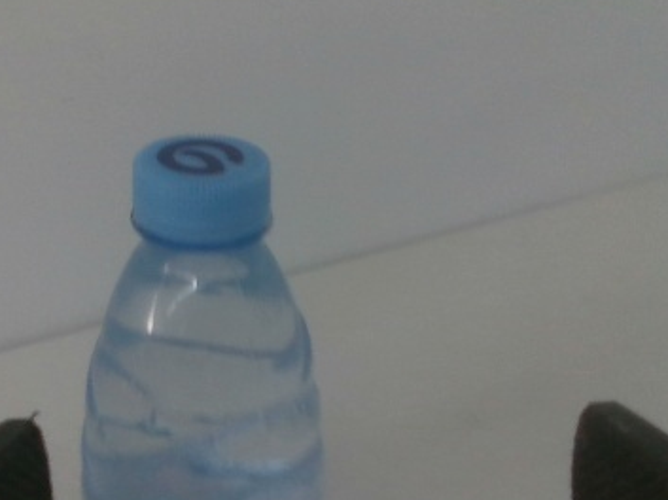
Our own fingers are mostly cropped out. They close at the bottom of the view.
Should the hand be moved left or right to match up with the bottle at pixel (201, 436)? Answer in a sentence. Answer: Relative to the end effector, the bottle at pixel (201, 436) falls on the left.
Still short of the bottle at pixel (201, 436) after the jaws advance 0.2 m straight ahead? Yes or no? Answer: no
